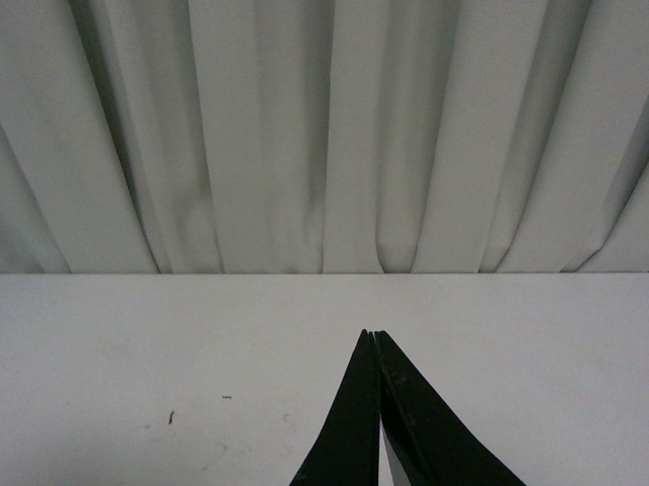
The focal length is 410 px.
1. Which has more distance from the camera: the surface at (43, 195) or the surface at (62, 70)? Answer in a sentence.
I think the surface at (43, 195).
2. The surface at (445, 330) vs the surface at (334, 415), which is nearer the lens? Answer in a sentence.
It's the surface at (334, 415).
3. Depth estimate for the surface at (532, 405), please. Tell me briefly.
Somewhere near 406 mm.
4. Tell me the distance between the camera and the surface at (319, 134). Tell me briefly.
Maybe 475 mm.
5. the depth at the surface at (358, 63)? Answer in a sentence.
The depth is 404 mm.
